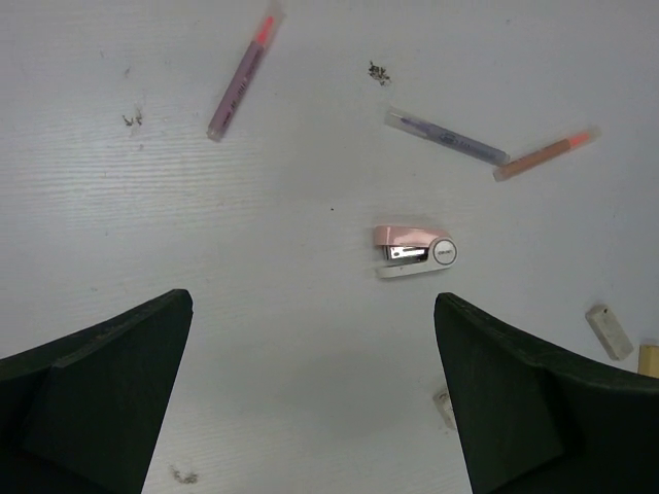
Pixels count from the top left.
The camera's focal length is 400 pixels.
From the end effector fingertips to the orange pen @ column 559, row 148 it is 33.6 centimetres.
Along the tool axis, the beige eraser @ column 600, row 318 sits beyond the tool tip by 11.0 centimetres.
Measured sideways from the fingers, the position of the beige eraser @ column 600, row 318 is 26.4 centimetres right.
